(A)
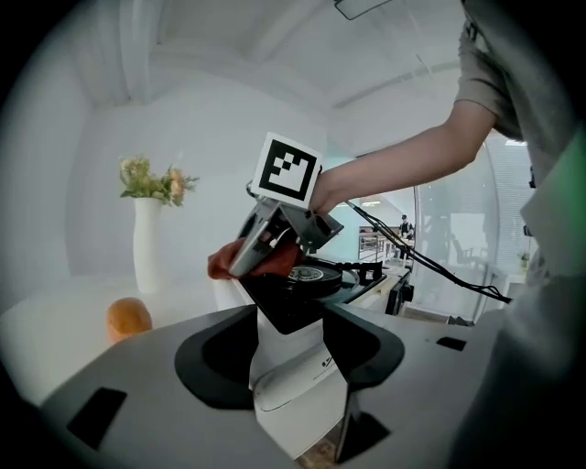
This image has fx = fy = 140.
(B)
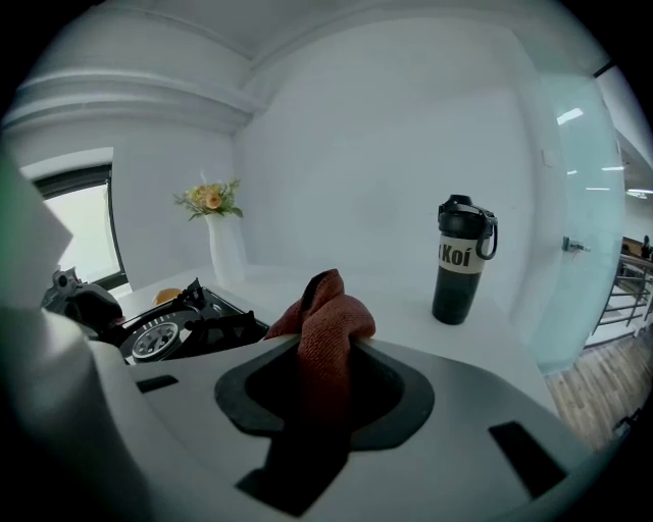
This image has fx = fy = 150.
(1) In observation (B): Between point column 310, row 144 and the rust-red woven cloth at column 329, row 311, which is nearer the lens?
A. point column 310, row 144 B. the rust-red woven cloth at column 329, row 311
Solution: B
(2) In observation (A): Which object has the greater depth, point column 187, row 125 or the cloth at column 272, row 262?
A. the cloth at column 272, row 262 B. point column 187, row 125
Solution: B
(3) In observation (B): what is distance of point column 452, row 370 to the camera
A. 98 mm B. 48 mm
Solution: B
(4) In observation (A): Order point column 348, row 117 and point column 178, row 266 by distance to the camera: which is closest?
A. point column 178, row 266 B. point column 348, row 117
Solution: A
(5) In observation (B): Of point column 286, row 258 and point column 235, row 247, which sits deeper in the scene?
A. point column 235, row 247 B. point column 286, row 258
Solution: B
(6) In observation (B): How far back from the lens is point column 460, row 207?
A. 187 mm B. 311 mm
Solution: A
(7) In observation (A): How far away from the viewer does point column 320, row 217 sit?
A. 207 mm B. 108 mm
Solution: A
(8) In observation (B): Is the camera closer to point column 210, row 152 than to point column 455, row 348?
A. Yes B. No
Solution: B
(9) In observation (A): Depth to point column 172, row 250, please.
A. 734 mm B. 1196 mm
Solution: A
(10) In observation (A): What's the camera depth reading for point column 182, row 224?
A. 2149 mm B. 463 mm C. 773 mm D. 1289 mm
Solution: C
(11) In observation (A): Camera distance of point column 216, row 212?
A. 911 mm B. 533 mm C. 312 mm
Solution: A
